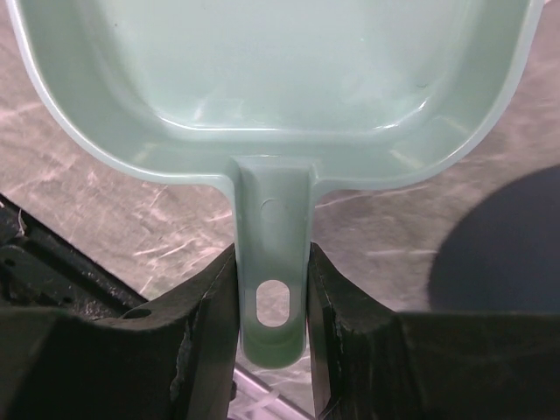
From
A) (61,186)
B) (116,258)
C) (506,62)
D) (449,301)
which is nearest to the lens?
(506,62)

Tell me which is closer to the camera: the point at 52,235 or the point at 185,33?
the point at 185,33

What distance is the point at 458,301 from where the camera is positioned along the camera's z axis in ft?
0.785

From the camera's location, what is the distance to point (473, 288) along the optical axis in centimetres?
23.2

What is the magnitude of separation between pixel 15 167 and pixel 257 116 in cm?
15.2

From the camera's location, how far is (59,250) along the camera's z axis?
0.214m

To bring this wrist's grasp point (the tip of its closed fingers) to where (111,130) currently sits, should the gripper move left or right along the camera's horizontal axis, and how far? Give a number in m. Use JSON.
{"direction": "left", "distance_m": 0.054}

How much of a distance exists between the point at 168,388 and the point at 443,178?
0.184 meters

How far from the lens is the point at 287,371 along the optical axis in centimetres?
28.2

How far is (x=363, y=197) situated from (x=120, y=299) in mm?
176

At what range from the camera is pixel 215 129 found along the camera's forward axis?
130mm

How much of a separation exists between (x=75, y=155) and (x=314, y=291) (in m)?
0.156

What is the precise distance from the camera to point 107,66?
0.388 ft

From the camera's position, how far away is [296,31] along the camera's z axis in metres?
0.111

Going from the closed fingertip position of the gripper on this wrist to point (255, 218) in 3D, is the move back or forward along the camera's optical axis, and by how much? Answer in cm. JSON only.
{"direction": "back", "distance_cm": 3.3}

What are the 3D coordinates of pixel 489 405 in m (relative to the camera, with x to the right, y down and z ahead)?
(0.017, 0.017, 0.029)

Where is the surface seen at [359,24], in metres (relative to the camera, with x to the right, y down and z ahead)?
(0.023, -0.059, 0.109)

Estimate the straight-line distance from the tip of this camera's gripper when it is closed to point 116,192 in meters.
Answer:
0.108

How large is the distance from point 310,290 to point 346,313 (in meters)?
0.045

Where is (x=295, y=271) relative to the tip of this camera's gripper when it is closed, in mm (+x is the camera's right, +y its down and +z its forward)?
(8, 4, -25)

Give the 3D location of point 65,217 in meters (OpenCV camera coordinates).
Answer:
(-0.133, 0.006, 0.204)

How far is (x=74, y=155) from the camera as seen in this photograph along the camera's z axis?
0.186 metres

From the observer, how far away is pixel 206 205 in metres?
0.203

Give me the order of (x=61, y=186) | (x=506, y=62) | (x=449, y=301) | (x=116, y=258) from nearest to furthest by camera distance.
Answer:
1. (x=506, y=62)
2. (x=61, y=186)
3. (x=116, y=258)
4. (x=449, y=301)

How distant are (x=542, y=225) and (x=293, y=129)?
17.7cm

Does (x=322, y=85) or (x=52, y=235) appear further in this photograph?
(x=52, y=235)

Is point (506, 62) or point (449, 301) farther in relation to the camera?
point (449, 301)
